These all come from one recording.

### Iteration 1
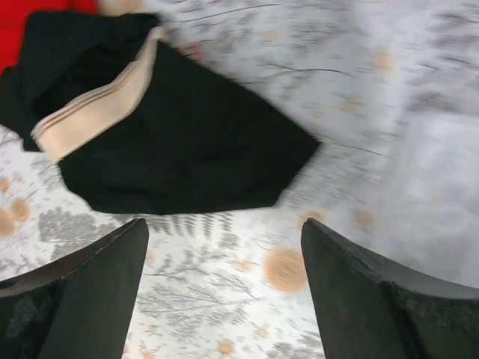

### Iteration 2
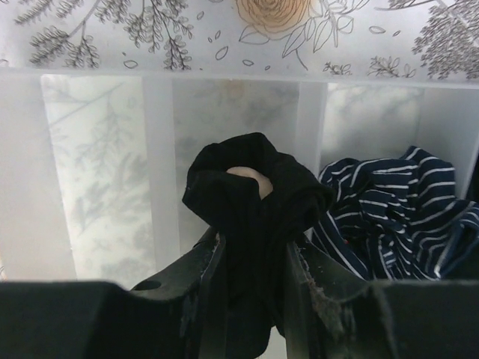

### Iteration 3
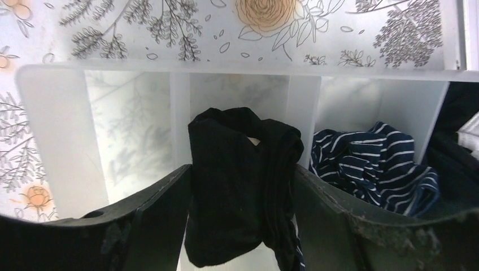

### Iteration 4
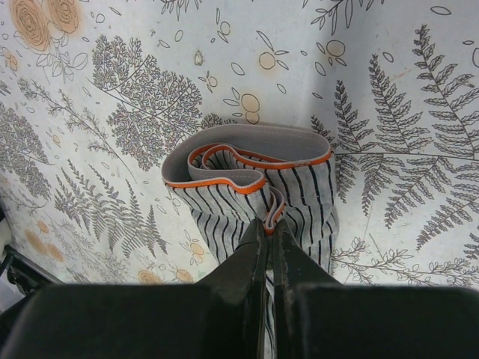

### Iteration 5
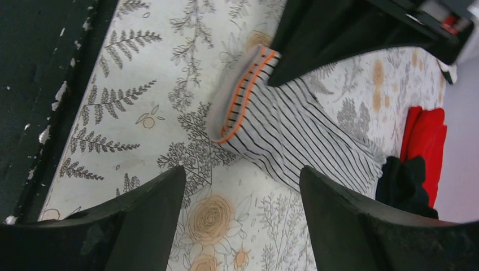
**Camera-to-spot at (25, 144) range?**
0.120 m

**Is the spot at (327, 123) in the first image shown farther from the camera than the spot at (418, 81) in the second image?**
yes

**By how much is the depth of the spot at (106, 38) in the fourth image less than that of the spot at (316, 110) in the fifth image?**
0.032 m

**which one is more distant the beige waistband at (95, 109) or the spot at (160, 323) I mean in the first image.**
the spot at (160, 323)

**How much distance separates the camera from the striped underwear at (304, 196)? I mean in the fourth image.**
0.147 m

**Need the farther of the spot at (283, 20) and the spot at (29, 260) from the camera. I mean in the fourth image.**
the spot at (29, 260)

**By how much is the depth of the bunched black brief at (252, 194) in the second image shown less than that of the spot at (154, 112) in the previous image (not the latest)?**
0.093 m

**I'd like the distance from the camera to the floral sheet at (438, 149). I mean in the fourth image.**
0.128 m

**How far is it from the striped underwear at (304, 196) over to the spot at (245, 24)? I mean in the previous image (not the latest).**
0.084 m

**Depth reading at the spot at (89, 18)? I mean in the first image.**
0.262 m

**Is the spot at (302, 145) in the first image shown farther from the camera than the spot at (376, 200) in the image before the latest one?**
yes

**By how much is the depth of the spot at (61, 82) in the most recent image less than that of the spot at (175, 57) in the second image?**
0.050 m

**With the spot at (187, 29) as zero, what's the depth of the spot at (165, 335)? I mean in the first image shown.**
0.073 m

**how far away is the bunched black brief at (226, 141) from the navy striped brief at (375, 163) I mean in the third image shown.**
0.089 m

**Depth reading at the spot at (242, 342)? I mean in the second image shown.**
0.124 m

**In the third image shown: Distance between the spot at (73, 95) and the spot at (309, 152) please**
0.171 m

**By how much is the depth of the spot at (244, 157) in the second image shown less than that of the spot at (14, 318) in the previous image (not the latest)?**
0.300 m

